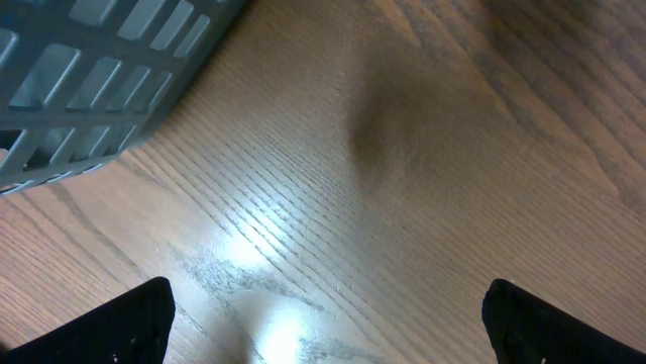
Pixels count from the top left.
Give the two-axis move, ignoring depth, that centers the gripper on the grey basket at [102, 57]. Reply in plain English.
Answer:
Needs 85 mm left and 61 mm up to point at the grey basket.
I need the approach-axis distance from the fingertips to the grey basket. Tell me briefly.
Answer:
Around 62 mm to go.
